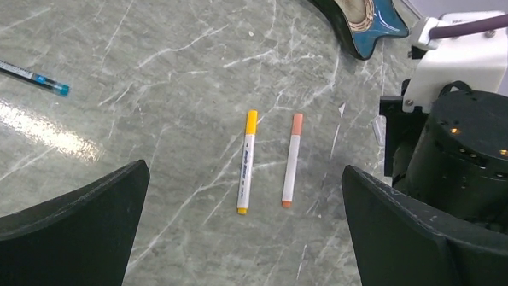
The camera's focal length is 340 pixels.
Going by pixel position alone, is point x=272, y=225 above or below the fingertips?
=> below
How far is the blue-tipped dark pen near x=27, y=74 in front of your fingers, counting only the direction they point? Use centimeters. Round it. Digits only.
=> 14
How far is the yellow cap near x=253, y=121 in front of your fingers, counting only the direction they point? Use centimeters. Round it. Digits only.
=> 19
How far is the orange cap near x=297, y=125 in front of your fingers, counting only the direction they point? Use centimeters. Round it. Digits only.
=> 21
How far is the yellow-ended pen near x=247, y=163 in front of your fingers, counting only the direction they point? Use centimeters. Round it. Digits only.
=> 14
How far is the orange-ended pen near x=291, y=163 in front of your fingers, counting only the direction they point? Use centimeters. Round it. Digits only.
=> 16
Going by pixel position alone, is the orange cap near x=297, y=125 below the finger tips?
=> no
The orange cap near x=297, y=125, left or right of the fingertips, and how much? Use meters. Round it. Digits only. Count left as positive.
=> -0.05
